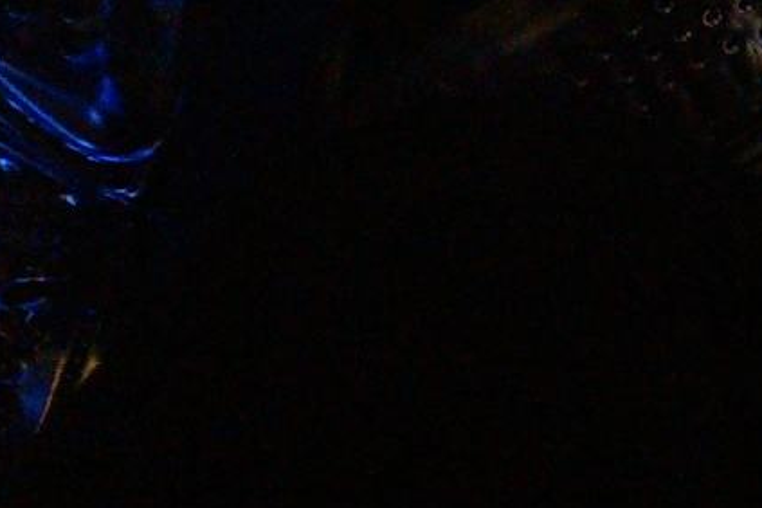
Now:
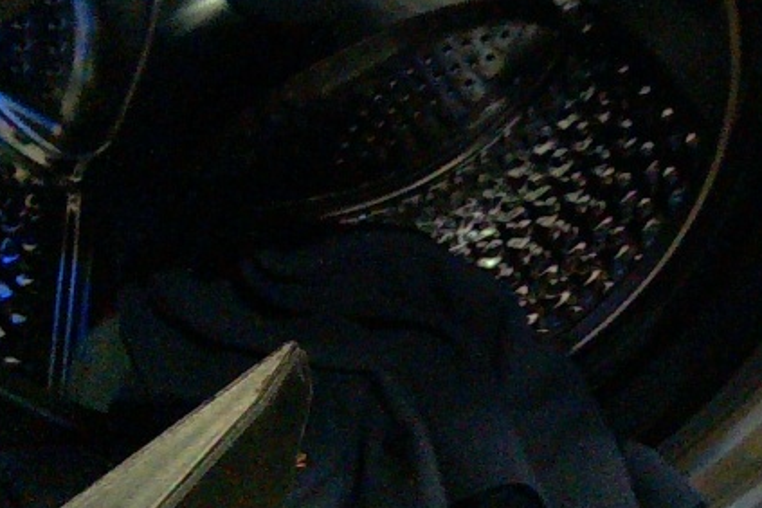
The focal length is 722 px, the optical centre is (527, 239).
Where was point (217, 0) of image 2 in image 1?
out of view
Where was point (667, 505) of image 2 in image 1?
out of view
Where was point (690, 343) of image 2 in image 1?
out of view
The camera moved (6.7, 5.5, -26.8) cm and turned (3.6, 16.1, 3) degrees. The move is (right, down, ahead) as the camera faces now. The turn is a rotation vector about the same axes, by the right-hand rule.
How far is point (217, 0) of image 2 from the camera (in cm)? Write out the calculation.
In image 1: out of view, so can't triangulate
Estimated depth: about 52.1 cm
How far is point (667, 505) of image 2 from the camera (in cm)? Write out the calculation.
In image 1: out of view, so can't triangulate
Estimated depth: about 35.0 cm
